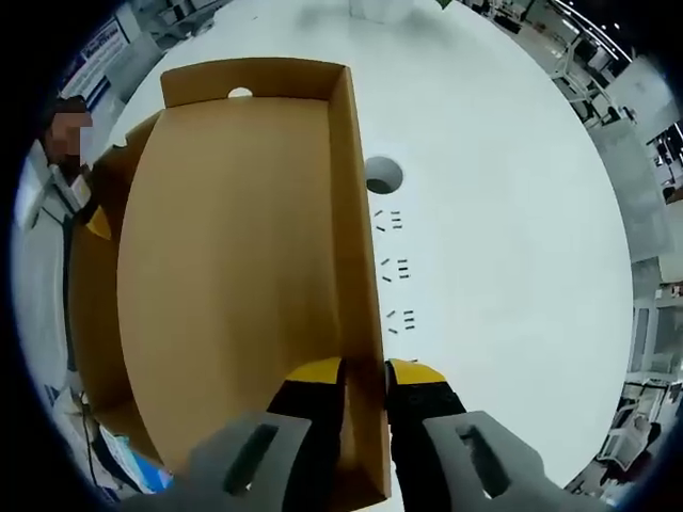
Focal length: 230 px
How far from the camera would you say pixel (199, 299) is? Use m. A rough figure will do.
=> 0.12 metres
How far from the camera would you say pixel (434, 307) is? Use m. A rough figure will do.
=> 0.18 metres
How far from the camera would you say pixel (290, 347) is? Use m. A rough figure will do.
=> 0.12 metres
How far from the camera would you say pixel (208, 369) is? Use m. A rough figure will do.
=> 0.11 metres
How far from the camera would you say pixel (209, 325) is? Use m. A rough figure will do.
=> 0.11 metres
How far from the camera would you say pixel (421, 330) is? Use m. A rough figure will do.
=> 0.17 metres
